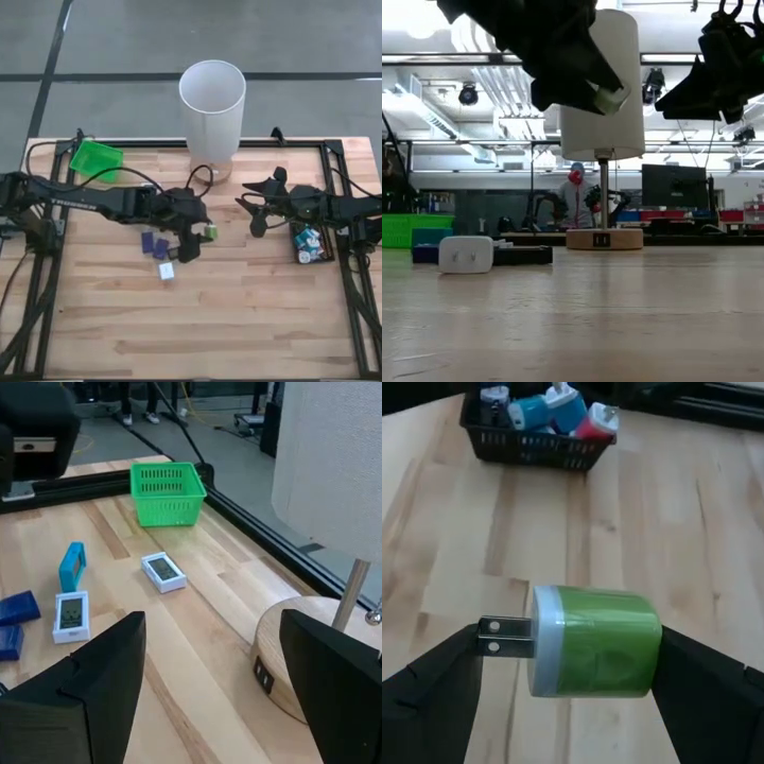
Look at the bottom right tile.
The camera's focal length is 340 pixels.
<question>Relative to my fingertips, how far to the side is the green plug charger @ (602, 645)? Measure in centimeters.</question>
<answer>0.7 right</answer>
